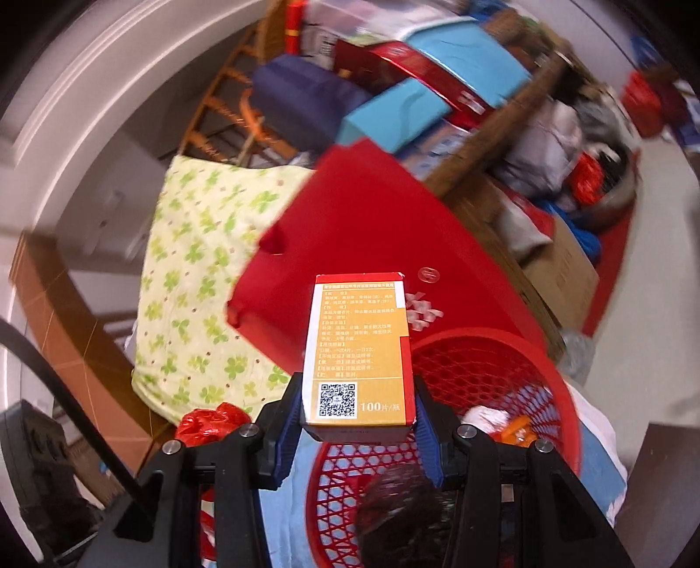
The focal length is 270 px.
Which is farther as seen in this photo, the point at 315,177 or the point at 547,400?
the point at 315,177

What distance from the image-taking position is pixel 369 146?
8.68 inches

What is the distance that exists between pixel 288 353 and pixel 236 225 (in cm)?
65.0

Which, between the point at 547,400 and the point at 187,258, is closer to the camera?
the point at 547,400

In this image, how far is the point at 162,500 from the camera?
0.135 ft

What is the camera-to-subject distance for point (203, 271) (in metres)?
1.18

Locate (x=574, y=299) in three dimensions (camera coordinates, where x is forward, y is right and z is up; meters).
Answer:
(0.643, 0.702, 0.023)

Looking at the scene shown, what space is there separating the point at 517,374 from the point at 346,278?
0.523 ft

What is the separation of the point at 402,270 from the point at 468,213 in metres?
0.35

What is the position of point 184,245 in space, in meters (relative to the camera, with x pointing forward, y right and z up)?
(1.174, -0.883, 0.323)

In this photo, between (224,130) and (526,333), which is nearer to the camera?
(526,333)

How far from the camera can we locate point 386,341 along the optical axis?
11.8cm

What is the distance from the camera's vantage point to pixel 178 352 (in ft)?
3.83

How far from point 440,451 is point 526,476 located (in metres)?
0.03

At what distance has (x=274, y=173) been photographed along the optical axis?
0.74m

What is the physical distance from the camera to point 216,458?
0.211ft

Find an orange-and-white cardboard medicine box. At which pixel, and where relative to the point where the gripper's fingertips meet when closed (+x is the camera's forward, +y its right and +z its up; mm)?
(357, 350), offset (-13, 0, 18)

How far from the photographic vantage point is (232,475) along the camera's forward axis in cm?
5.4
